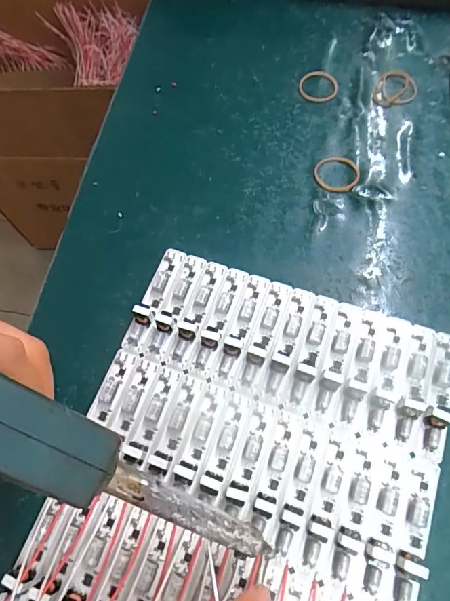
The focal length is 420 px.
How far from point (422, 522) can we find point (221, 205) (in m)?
0.23

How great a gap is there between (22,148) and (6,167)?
0.07 m

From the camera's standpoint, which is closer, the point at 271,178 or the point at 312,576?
the point at 312,576

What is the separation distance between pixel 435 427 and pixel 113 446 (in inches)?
6.86

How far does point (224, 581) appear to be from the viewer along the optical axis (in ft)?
0.68

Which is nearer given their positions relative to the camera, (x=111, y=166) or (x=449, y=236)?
(x=449, y=236)

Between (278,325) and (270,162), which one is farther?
(270,162)

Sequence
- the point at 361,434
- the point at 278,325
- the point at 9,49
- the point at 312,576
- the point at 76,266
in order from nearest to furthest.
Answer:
the point at 312,576
the point at 361,434
the point at 278,325
the point at 76,266
the point at 9,49

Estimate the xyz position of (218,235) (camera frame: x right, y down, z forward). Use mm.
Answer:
(-5, -46, 291)

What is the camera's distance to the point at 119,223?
0.30 m

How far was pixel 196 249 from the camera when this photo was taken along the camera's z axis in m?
0.29

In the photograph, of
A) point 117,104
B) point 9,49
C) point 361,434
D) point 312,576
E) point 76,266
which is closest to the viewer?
point 312,576

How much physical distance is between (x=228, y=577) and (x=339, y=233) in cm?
21.5

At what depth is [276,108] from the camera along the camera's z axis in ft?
1.09

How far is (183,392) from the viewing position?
24.8cm

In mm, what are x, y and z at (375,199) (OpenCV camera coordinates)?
(107, -72, 296)

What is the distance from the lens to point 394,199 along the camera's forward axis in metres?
0.29

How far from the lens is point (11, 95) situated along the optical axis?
0.67m

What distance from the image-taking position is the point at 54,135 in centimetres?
74.3

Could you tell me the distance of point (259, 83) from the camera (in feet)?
1.14

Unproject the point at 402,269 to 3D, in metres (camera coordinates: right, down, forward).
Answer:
(0.116, -0.020, 0.272)

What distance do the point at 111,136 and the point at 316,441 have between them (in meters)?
0.28

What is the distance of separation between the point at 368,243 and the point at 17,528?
270 mm
